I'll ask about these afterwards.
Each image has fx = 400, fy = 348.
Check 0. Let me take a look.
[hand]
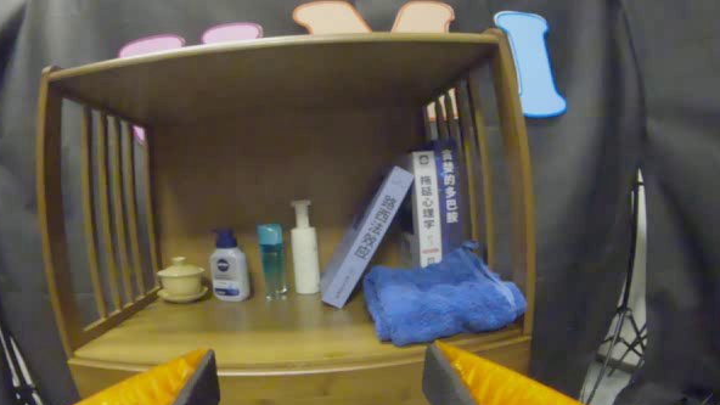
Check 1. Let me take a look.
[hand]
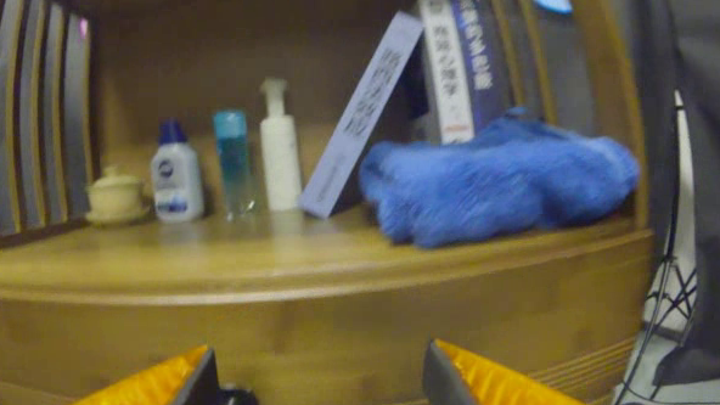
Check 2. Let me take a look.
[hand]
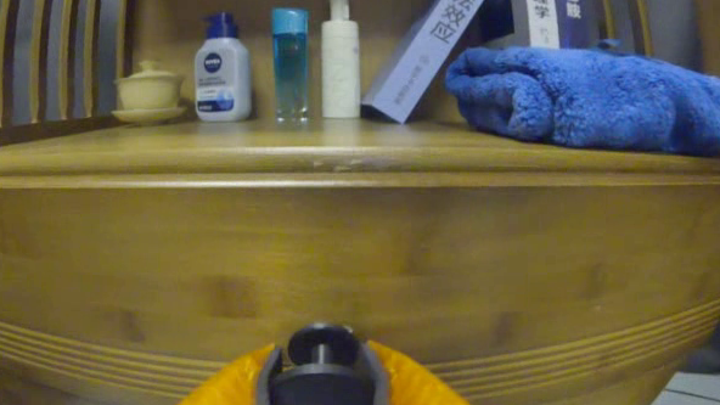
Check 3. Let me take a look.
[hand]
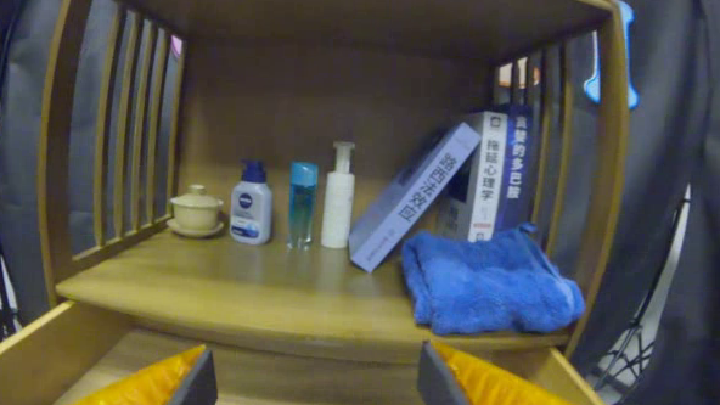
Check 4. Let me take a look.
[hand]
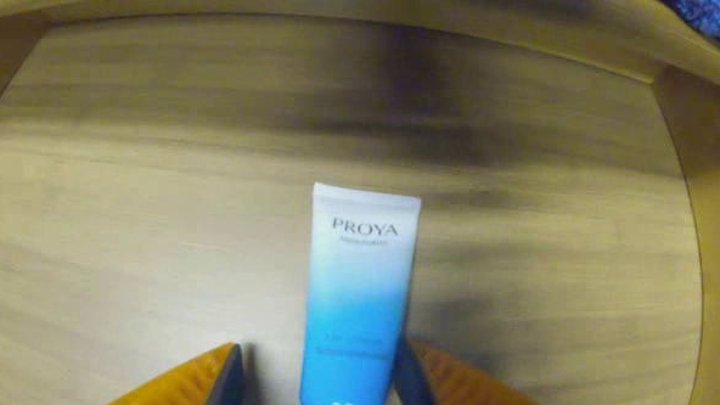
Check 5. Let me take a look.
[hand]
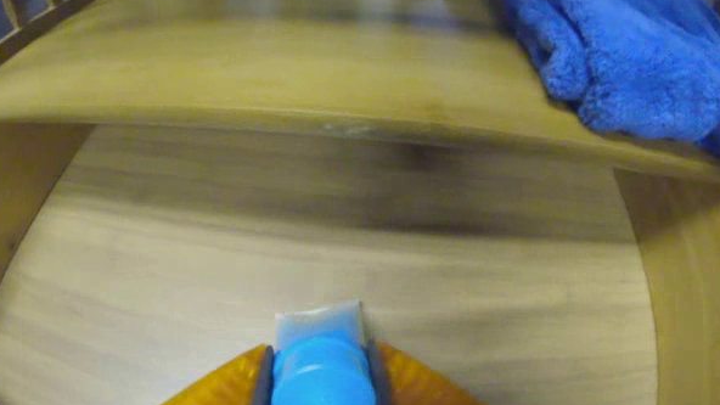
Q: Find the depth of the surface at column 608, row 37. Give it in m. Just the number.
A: 0.134
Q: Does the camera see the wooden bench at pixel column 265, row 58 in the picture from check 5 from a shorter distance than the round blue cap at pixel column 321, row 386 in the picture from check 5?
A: no
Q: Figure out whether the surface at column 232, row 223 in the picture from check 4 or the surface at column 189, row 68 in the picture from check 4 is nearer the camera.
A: surface at column 232, row 223 in the picture from check 4
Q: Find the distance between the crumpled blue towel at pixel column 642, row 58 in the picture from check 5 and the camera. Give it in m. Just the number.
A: 0.130
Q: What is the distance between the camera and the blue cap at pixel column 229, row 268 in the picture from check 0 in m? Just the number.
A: 0.632
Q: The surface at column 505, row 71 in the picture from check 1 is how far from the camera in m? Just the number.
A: 0.364
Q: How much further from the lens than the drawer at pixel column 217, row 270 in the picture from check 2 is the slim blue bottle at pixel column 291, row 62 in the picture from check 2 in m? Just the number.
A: 0.252
